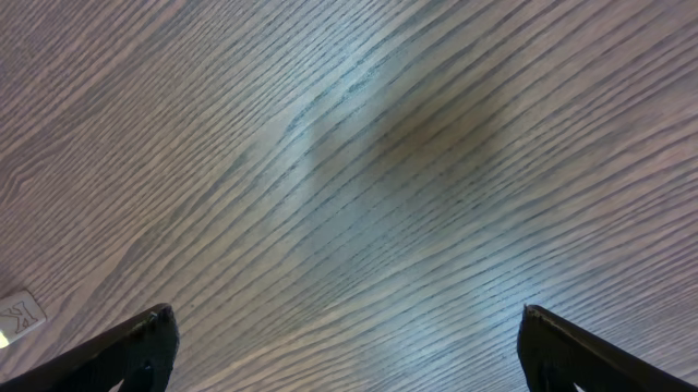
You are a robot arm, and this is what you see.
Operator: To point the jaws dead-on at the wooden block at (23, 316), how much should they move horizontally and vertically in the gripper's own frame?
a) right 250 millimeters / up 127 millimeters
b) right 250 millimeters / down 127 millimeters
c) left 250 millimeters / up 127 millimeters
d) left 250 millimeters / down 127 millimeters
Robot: d) left 250 millimeters / down 127 millimeters
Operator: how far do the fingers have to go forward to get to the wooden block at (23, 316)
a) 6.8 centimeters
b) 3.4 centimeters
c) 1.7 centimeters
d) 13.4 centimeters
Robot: d) 13.4 centimeters
